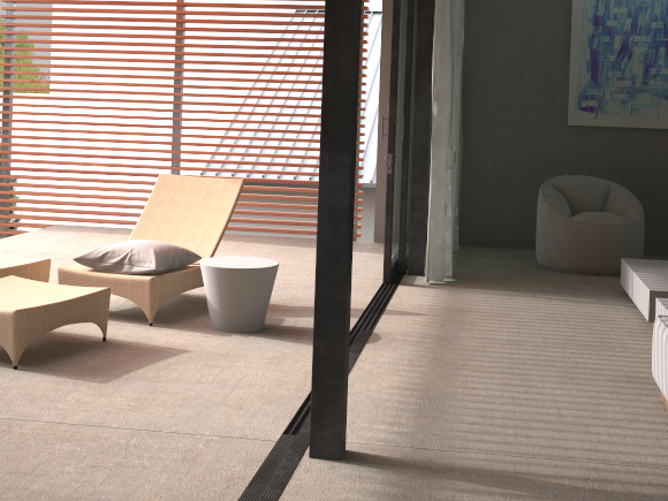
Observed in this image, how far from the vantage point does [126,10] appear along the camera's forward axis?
1046 centimetres

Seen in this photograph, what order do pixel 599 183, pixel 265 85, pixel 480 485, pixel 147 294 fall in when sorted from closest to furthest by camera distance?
pixel 480 485 → pixel 147 294 → pixel 599 183 → pixel 265 85

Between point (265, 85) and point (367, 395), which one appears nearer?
point (367, 395)

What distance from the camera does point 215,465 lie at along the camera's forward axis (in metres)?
3.91

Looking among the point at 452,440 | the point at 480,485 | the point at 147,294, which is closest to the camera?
the point at 480,485

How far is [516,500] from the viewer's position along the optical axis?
361 cm

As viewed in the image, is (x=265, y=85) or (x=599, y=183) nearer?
(x=599, y=183)

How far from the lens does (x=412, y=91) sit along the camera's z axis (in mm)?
8587

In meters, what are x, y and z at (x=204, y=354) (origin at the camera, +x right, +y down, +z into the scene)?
(-0.69, 0.54, 5.56)

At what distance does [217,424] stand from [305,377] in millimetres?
860

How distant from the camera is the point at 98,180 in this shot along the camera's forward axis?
1075 centimetres

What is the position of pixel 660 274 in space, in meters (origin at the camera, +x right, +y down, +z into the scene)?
(2.26, 0.16, 7.09)

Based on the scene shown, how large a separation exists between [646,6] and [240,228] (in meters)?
4.62

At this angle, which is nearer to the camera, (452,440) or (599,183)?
(452,440)

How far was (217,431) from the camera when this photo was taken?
4303mm

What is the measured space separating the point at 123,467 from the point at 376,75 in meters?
12.8

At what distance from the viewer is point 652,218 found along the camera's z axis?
9853 millimetres

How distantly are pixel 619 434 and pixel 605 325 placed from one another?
229cm

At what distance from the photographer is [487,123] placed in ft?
32.7

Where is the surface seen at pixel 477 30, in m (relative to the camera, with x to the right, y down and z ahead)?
(1.42, -2.17, 9.87)

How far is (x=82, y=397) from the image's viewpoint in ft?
15.4

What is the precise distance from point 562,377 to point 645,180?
510 centimetres

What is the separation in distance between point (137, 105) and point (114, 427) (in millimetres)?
15772
